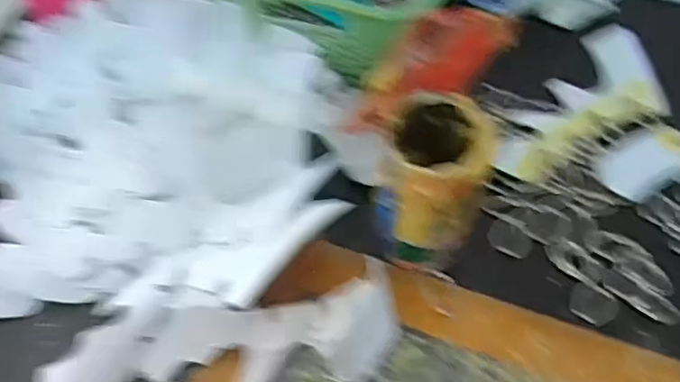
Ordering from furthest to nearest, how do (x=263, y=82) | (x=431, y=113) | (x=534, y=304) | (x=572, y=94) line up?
1. (x=572, y=94)
2. (x=263, y=82)
3. (x=534, y=304)
4. (x=431, y=113)

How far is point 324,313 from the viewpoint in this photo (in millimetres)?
415

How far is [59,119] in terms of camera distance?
0.49 metres

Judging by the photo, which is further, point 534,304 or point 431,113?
point 534,304

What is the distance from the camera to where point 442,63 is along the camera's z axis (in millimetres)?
359

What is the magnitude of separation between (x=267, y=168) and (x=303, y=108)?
0.06 metres

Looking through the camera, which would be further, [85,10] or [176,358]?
[85,10]

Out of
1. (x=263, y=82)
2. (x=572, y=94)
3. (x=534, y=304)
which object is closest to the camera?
(x=534, y=304)

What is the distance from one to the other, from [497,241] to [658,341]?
0.13 meters

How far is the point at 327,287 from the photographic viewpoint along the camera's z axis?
16.60 inches

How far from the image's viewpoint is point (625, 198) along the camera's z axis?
1.583 feet

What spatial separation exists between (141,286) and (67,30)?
22.9 centimetres

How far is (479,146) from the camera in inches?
14.34

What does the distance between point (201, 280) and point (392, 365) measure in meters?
0.14

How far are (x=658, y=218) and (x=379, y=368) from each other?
0.831 ft

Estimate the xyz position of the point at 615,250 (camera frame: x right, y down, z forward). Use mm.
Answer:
(204, 44, 452)

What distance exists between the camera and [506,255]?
0.46m

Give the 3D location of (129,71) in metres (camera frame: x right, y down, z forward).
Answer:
(-0.171, -0.097, 0.498)

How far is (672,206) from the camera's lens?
0.48 m

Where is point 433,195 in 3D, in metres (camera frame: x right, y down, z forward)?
(0.055, 0.002, 0.363)

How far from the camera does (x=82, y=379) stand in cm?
38.6

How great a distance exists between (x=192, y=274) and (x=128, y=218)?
0.07m

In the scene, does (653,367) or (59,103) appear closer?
(653,367)
